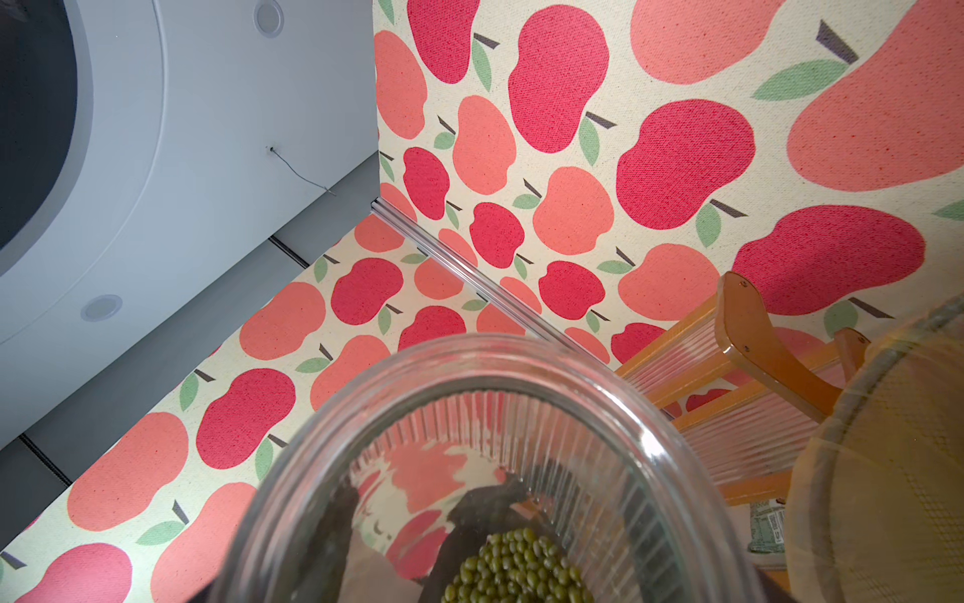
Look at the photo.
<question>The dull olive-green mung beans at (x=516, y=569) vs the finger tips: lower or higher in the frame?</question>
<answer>lower</answer>
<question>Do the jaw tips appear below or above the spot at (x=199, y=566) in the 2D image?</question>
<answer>above</answer>
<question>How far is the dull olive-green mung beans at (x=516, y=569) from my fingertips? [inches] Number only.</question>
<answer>0.8</answer>
